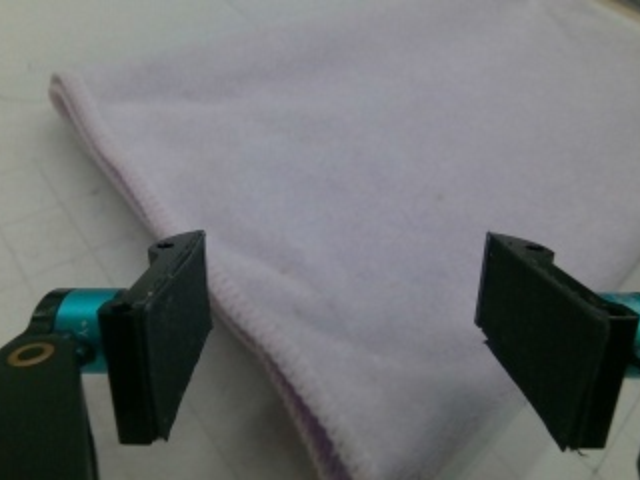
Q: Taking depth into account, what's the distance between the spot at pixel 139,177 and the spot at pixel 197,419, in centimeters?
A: 7.7 centimeters.
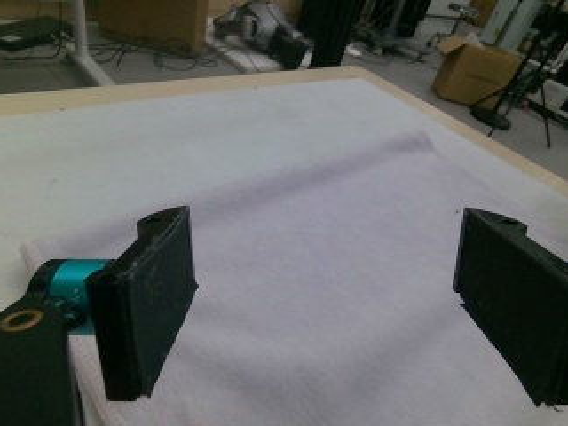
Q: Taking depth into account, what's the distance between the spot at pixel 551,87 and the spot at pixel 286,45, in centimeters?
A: 206.2 centimeters.
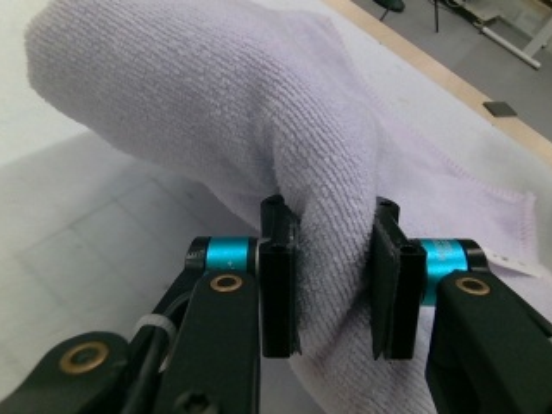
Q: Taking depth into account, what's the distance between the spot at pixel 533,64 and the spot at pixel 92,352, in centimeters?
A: 342.1 centimeters.
